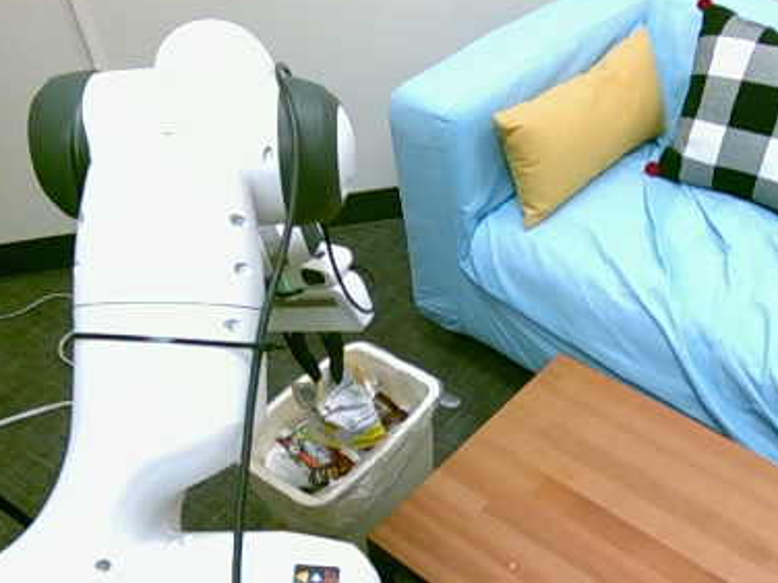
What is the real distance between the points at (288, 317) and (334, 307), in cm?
8.1
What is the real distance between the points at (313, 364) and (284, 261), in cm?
25.5
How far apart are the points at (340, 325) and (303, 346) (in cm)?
8.9
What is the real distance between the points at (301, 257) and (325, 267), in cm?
9.1
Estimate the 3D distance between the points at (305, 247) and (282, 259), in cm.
3.0
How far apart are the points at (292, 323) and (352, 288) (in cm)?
11.9
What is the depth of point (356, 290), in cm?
107.2
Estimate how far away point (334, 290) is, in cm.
105.4
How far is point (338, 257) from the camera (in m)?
1.063
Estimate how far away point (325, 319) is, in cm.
110.1
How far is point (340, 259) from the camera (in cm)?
106.0
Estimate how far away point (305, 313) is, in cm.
110.6
